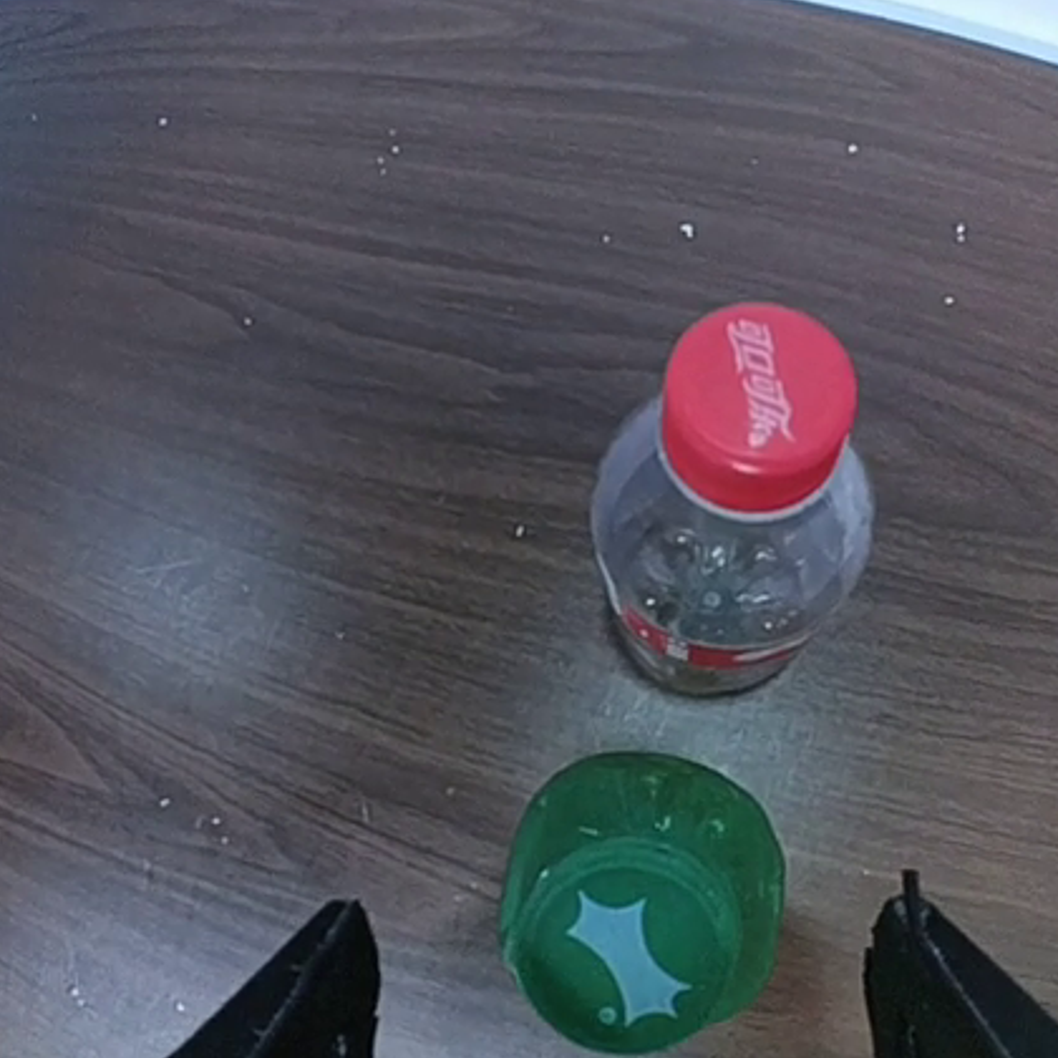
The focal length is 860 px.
Suppose the green cap near <623, 950> doesn't move. Would the red label have to travel farther from the camera or closer to the camera to reach it?
Answer: Closer
Up or down: where is the red-labelled bottle near <734, 492> in the image relative to the green cap near <623, 950>?
Answer: Up
Ignoring horizontal offset, is the green bottle near <643, 865> down or up from the red cap near <762, 379> in the frame?
Answer: Down
To reach the red label, which is stationary, would the red cap near <762, 379> move closer to the camera or farther from the camera?
Answer: Farther
In the image, to move the red label to the red cap near <762, 379>, is the direction down or up?
Answer: Up
Without touching the camera, which way should the red label be moved sideways so that it's centred horizontally in the frame?
Answer: Left
I need to know whether the red cap near <762, 379> is narrow enough for fingers that open to 2 inches. Is it? (Y/N)
Answer: Y
